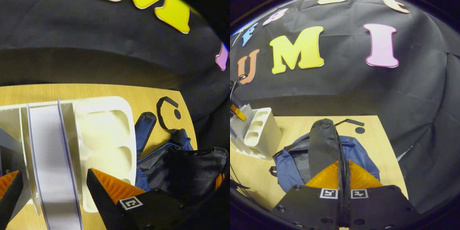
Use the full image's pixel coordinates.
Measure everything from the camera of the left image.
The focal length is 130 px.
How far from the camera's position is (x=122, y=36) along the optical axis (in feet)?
0.828

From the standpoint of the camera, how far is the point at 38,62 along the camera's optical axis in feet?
0.805

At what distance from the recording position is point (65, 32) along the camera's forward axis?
0.199 m

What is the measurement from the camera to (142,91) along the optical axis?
19.21 inches

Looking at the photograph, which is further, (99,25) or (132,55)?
(132,55)

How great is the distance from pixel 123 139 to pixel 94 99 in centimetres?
6.8

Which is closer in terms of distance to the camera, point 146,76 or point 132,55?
point 132,55

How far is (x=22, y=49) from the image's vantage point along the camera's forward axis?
0.628 ft

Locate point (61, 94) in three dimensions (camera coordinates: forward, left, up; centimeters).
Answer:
(33.2, 14.6, 6.8)

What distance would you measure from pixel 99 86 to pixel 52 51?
197mm

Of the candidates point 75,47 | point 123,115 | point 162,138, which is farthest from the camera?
point 162,138

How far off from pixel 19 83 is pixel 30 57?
0.407 feet

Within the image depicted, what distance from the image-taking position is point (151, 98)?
0.491 meters

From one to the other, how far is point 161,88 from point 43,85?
19.30 inches

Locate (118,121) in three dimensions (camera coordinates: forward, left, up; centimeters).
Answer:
(17.4, -0.5, -0.9)

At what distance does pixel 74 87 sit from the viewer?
36.1cm

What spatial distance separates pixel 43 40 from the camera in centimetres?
19.5
